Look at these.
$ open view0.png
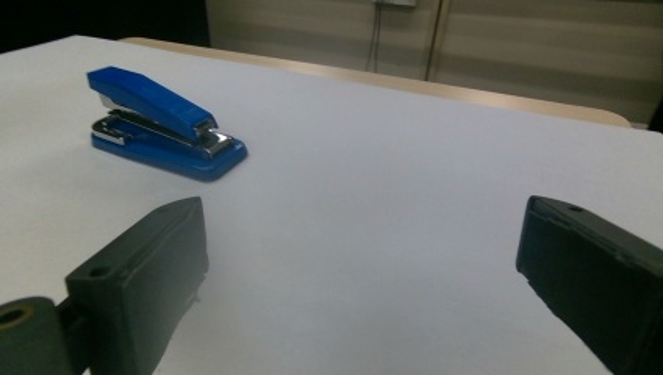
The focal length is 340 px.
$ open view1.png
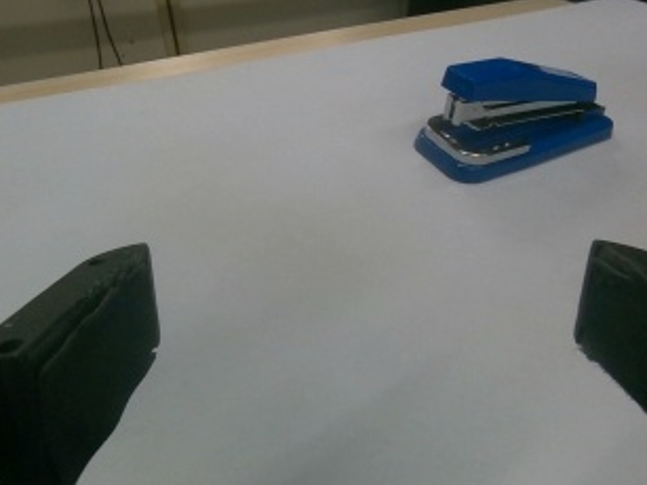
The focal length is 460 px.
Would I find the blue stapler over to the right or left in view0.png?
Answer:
left
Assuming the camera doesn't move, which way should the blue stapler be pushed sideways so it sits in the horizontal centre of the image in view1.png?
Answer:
left
